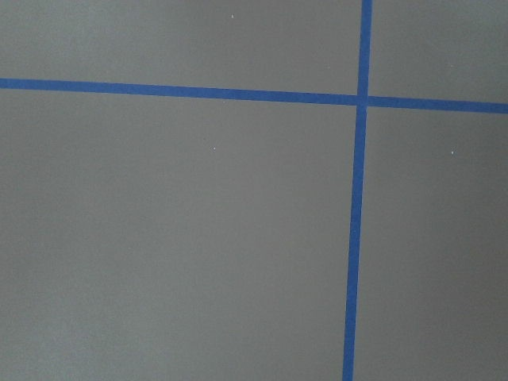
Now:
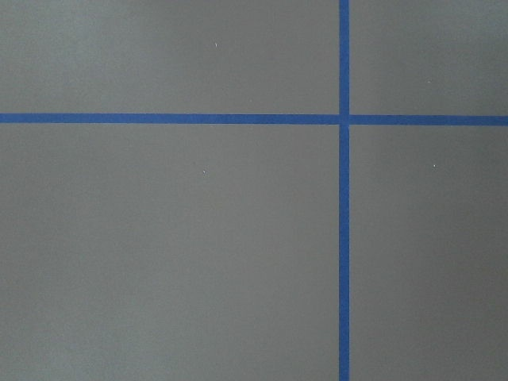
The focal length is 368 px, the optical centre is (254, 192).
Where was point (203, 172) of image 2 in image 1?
[213, 149]
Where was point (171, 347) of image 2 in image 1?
[173, 326]
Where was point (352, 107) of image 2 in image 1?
[370, 88]
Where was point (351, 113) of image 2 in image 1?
[369, 94]
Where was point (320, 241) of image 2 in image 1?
[330, 225]
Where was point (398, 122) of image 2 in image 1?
[418, 106]
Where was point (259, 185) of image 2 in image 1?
[270, 165]
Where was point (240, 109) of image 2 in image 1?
[254, 85]
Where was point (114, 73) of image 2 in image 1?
[125, 41]
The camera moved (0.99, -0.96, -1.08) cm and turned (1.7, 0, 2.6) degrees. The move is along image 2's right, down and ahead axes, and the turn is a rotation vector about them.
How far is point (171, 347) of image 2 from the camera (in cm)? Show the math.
Same point in image 1: (173, 326)
Lens distortion: small
Corrected for the turn = (173, 326) rotated by (-1.7, 0, -2.6) degrees = (179, 342)
Parallax in x = 179 − 171 = 8 px, too small to triangulate
Depth by eye ≈ 36.4 cm
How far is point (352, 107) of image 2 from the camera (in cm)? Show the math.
Same point in image 1: (370, 88)
Lens distortion: small
Corrected for the turn = (370, 88) rotated by (-1.7, 0, -2.6) degrees = (365, 95)
Parallax in x = 365 − 352 = 13 px
Pixels from centre = 365 − 254 = 111 px
Depth = (focal length × move right − pixels from centre × move ahead) ÷ parallax = (368 × 0.99 − 111 × (-1.08)) ÷ 13 = (364.32 − (-119.88)) ÷ 13 = 484.2 ÷ 13 = 37.2 cm
